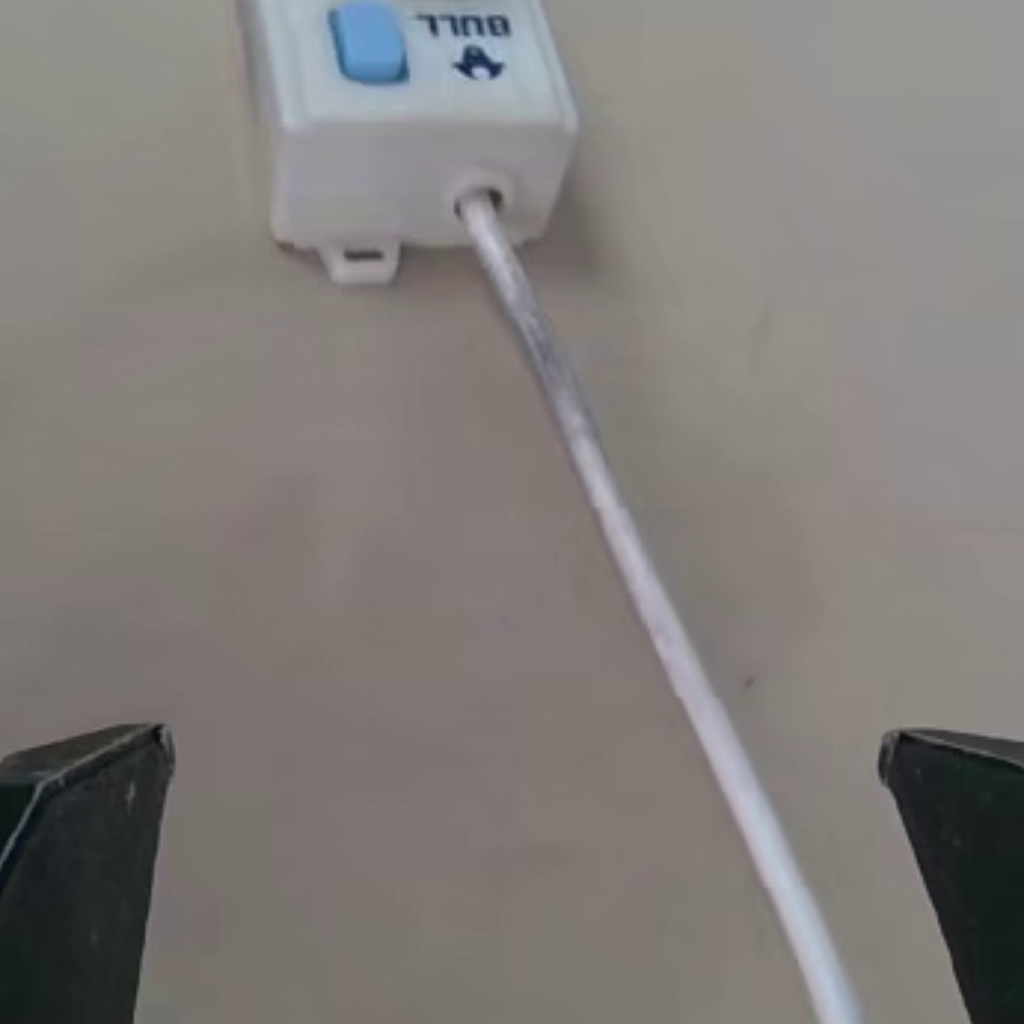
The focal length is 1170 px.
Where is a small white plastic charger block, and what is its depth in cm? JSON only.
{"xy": [378, 152], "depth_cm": 21.3}
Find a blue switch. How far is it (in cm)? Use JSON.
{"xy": [372, 54], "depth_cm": 20.9}
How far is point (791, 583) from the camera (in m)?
0.234
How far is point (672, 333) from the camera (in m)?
0.255
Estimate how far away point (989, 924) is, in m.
0.088
